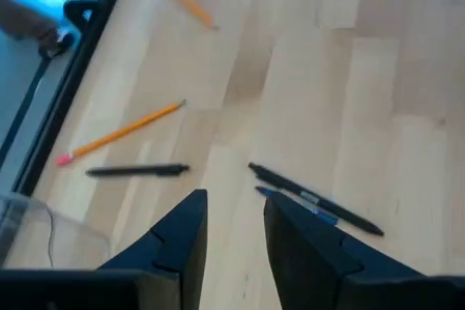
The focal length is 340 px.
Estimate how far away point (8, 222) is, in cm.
44.0
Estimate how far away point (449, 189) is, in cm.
30.1
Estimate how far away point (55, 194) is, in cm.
44.6
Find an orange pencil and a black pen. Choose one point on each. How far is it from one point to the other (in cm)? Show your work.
Orange pencil: pixel (64, 160), depth ≈ 46.0 cm
Black pen: pixel (264, 173), depth ≈ 35.7 cm
Difference across the image ≈ 25.7 cm
Depth difference = 46.0 − 35.7 = 10.3 cm
Distance = √(difference across the image² + depth difference²) = √(25.7² + 10.3²) = 27.7 cm
